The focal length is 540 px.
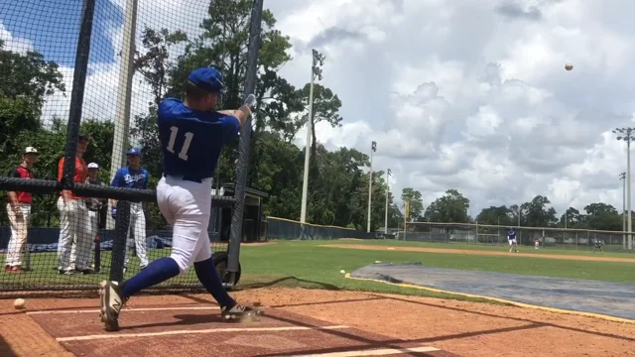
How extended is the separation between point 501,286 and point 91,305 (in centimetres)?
643

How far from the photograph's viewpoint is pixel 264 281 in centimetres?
750

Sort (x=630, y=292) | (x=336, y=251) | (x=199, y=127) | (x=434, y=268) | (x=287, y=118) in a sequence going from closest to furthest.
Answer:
1. (x=199, y=127)
2. (x=630, y=292)
3. (x=434, y=268)
4. (x=336, y=251)
5. (x=287, y=118)

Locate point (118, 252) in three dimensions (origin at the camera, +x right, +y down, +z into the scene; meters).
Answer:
(-2.20, 0.82, 5.93)

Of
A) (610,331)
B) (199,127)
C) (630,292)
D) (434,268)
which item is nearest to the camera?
(199,127)

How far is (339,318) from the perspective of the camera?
5.10 m

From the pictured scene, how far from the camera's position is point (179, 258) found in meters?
4.20

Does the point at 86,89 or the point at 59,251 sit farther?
the point at 59,251

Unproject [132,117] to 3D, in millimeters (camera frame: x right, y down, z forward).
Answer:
(-2179, -718, 6305)

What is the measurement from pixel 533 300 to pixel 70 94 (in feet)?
20.2

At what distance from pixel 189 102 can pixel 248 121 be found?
6.82 ft

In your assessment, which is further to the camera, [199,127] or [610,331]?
[610,331]

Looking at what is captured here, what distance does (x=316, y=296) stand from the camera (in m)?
6.63

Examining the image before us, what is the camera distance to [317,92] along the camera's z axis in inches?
2677

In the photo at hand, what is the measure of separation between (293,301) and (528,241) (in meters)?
55.5

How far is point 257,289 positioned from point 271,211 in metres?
47.8

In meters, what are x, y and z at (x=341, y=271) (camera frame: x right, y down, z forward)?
(0.50, 1.89, 10.93)

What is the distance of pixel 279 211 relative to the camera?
183ft

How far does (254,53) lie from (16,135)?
10.1 meters

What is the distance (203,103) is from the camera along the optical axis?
169 inches

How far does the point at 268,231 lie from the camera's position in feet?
111

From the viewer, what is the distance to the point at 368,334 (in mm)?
4320

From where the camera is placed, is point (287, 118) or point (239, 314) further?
point (287, 118)
